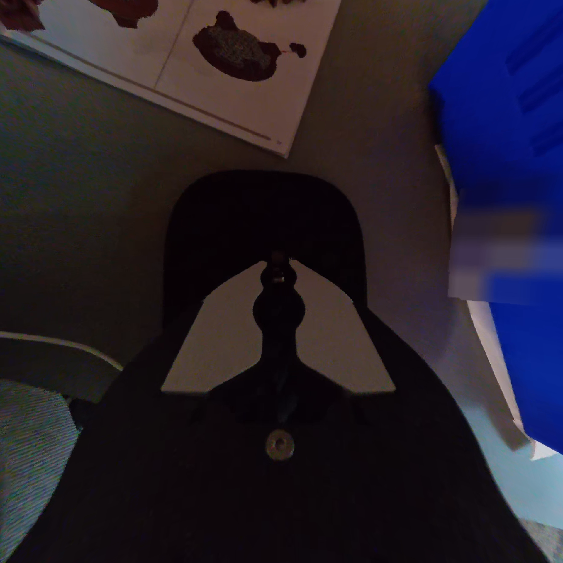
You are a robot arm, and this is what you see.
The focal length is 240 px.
Could you estimate how far the spot at (446, 358) is from the camera?

17.5 cm

Please tell me whether the booklet located at (243, 100) or the spot at (97, 474) is farther from the camera.

the booklet located at (243, 100)

How far back from the lens is the black textured mat located at (265, 213)?

14.8 cm

